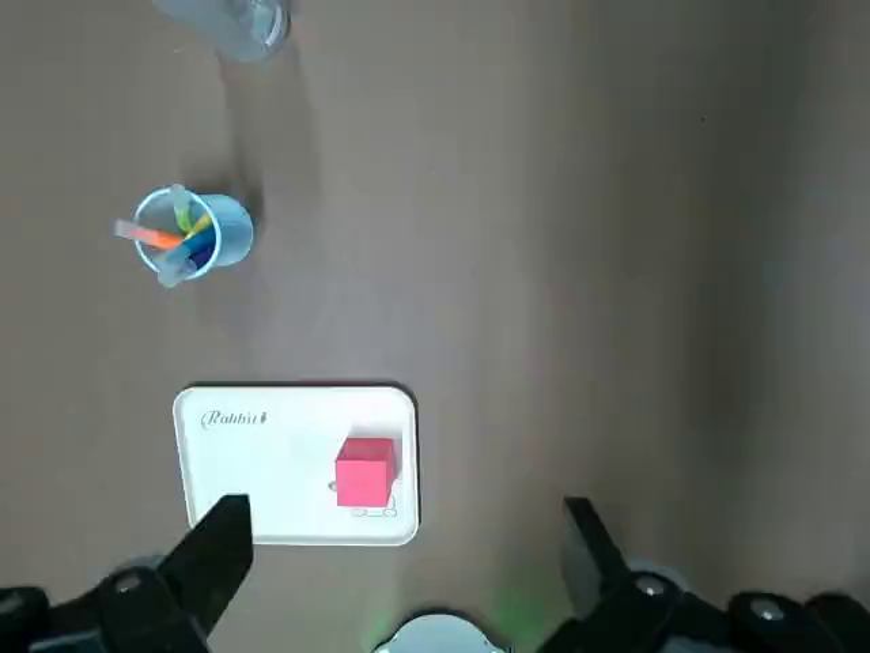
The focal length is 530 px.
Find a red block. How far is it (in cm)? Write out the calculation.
Pixel: (363, 475)
Opposite edges: (365, 438), (365, 508)
Apparent span = 508 - 438 = 70 px
Real span ≈ 8.3 cm
Depth = focal length · real span / apparent span = 530 · 8.3 / 70 = 62.8 cm
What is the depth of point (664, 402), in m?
0.642
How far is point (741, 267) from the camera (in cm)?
60.1
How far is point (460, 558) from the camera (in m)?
0.704
